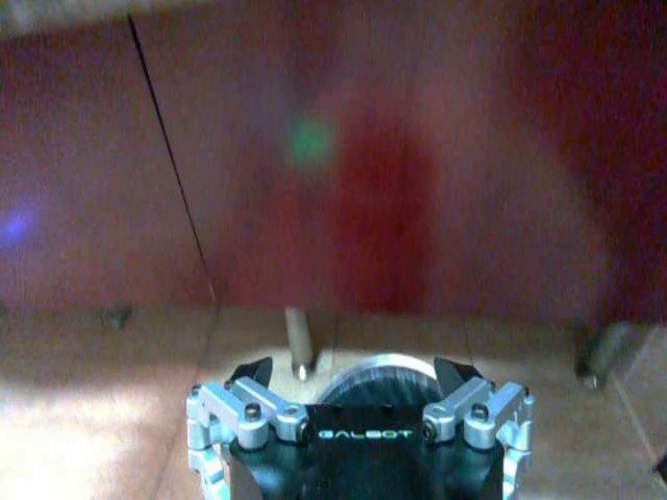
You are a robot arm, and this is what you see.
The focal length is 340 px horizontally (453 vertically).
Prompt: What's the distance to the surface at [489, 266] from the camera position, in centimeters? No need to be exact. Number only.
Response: 50

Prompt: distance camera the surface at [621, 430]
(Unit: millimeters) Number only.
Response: 620

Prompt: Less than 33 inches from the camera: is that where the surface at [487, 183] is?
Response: Yes.

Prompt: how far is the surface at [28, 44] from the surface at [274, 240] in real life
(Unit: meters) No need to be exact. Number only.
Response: 0.34

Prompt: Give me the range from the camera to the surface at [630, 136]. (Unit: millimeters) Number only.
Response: 388

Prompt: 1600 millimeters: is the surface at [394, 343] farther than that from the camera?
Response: No.

